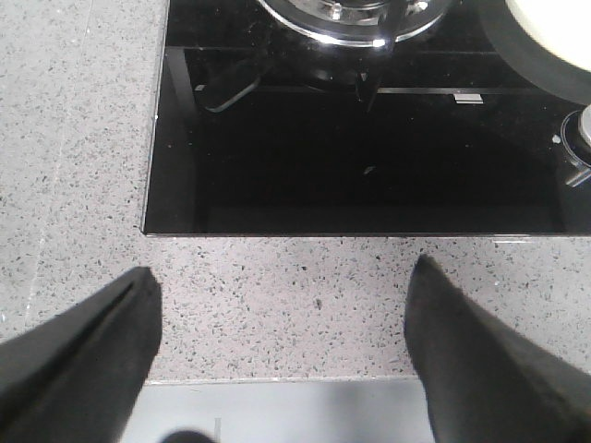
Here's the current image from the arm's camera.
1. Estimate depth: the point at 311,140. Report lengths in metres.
~0.316 m
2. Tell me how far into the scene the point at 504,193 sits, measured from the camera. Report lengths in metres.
~0.308 m
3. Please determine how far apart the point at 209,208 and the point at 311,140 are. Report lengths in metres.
~0.085 m
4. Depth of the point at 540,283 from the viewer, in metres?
~0.290 m
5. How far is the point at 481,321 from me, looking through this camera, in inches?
~3.4 in
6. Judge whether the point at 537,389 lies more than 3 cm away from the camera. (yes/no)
yes
